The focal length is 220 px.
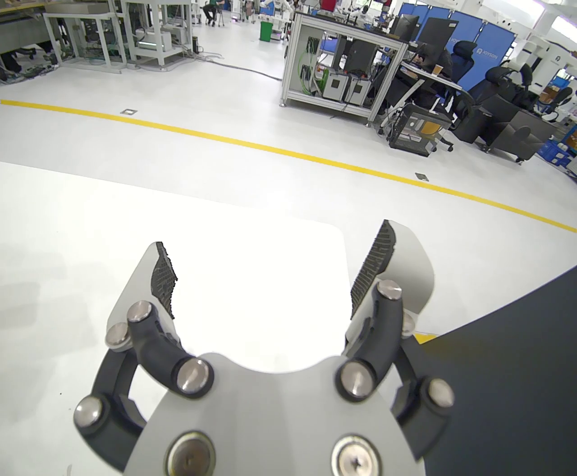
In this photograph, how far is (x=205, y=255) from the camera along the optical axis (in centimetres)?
37.0

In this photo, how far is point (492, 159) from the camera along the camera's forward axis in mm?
2969

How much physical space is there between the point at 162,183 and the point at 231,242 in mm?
1354

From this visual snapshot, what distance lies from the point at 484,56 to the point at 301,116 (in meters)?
6.57

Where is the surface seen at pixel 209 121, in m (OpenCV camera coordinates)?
(-0.686, -1.156, 2.173)

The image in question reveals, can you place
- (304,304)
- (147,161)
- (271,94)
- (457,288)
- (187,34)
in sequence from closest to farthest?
(304,304) → (457,288) → (147,161) → (271,94) → (187,34)

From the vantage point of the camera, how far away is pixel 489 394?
1.801ft

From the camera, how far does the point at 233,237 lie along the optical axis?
40.2 centimetres

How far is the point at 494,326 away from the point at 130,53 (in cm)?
480.8

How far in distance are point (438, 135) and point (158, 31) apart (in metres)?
3.93

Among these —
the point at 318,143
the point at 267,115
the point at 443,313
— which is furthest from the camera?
the point at 267,115

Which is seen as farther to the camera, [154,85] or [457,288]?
[154,85]

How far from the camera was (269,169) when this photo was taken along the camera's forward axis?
1.77 meters

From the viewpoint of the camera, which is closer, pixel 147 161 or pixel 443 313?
pixel 443 313

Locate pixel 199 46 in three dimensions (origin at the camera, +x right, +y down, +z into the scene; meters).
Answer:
(-1.545, -3.815, 4.155)

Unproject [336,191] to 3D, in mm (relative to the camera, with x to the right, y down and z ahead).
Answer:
(465, -337, 1711)

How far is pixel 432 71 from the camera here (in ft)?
6.82

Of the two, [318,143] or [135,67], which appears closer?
[318,143]

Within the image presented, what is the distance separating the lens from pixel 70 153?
1586 mm

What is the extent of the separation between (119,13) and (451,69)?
4291 millimetres

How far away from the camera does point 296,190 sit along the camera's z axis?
1644mm

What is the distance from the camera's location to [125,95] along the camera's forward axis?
2351 mm

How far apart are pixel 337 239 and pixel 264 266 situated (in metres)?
0.16
